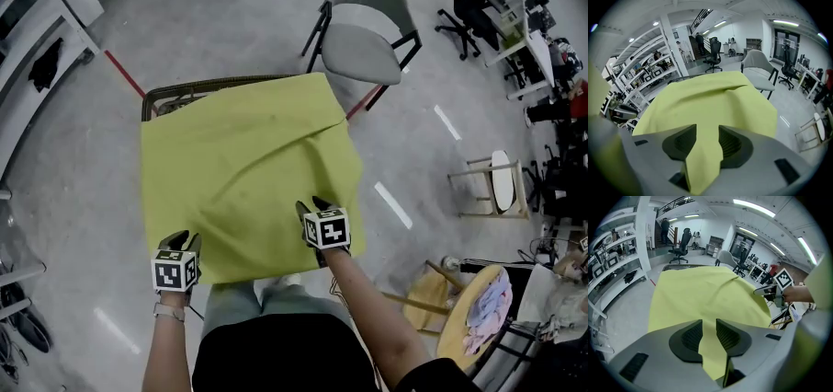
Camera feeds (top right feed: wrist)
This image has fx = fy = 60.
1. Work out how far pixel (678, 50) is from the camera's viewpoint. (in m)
roughly 1.380 m
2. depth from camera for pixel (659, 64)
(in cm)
roughly 181.1 cm
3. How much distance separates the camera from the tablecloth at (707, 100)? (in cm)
roughly 24.7 cm
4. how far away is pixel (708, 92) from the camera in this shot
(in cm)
roughly 26.3 cm
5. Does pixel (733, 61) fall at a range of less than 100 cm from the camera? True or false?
false
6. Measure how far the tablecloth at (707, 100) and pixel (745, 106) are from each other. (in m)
roughly 0.153 m
